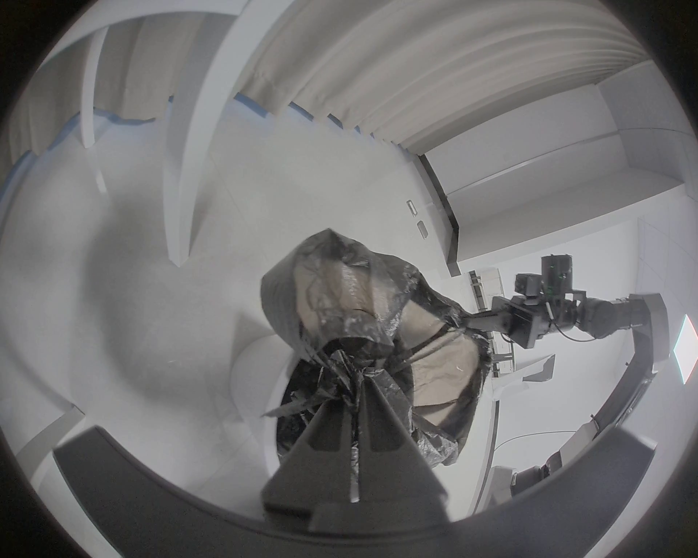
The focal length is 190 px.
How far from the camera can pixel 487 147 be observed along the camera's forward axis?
1.664 m

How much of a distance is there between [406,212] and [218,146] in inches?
40.49

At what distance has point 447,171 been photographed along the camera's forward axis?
207.5cm

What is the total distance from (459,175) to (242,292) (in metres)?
2.728

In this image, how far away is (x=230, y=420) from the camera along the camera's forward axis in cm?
25.3

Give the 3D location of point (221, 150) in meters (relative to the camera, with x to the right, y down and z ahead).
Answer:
(-0.319, -0.324, 0.355)

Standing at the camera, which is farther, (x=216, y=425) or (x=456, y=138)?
(x=456, y=138)

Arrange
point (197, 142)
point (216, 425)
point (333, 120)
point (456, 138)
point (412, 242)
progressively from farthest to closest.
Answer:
point (456, 138)
point (412, 242)
point (333, 120)
point (216, 425)
point (197, 142)

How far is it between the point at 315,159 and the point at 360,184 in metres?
0.252

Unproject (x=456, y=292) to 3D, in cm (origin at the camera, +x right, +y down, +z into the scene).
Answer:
(99.4, 11.7, 158.7)

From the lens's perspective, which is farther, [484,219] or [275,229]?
[484,219]

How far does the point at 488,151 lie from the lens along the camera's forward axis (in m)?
1.681

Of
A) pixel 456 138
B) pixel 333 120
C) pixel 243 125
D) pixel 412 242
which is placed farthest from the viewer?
pixel 456 138

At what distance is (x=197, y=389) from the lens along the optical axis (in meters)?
0.235

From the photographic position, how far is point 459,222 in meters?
2.290

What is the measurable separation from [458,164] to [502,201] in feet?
2.456

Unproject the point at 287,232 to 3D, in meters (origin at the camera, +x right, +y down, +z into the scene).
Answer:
(-0.156, -0.120, 0.455)

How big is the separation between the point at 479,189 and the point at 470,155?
0.448m

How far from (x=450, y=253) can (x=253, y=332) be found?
1846mm

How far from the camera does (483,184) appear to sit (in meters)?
1.906

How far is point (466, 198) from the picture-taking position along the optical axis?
2.109 meters

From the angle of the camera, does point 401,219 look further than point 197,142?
Yes

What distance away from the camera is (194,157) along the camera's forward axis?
4.31 inches
